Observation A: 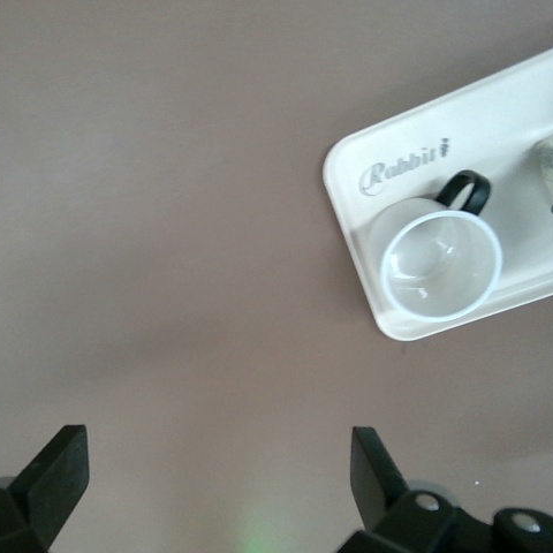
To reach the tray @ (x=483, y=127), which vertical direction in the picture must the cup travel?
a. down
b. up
b. up
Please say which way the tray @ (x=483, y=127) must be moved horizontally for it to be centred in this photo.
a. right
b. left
b. left
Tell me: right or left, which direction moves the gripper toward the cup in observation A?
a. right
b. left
a. right
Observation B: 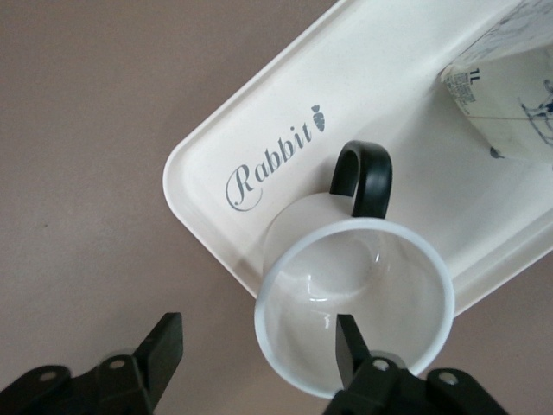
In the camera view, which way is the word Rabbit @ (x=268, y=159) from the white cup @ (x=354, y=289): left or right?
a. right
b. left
b. left
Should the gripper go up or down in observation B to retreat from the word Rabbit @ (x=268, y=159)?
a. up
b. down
b. down
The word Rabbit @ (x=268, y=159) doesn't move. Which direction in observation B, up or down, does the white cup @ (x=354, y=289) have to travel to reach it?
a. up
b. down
a. up
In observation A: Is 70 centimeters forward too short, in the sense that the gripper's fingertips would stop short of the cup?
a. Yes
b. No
b. No
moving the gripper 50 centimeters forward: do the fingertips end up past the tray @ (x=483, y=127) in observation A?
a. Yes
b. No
a. Yes
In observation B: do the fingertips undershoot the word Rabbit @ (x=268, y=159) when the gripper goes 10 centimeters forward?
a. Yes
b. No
b. No
